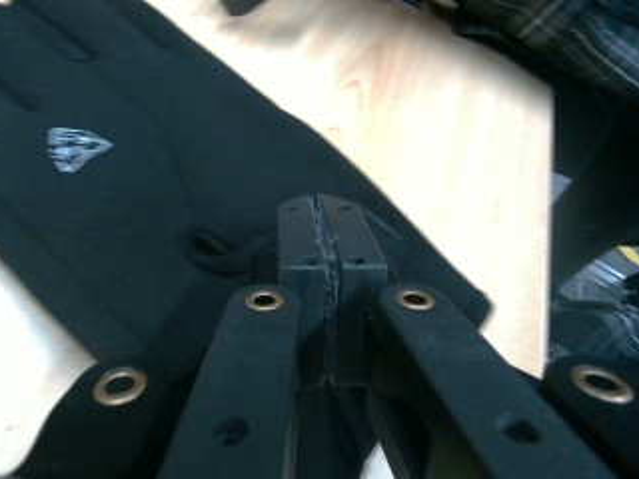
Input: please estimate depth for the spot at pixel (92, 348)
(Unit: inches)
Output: Its depth is about 4.0 in.
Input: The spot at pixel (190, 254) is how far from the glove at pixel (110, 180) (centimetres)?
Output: Around 4.2 cm, point to point.
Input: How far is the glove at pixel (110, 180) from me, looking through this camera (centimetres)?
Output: 14.6 cm.
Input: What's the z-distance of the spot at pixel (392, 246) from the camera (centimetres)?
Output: Estimated at 17.7 cm.
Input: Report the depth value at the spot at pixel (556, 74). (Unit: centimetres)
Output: Estimated at 31.5 cm.
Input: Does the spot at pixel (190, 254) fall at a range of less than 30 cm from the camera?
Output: yes
